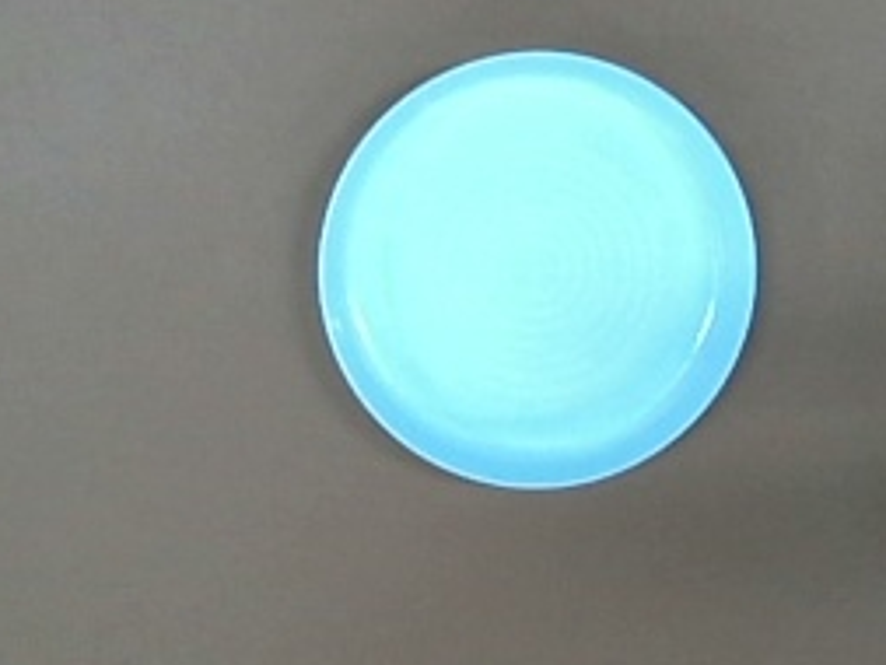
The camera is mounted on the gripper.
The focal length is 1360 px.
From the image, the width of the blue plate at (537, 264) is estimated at 7.4 in.
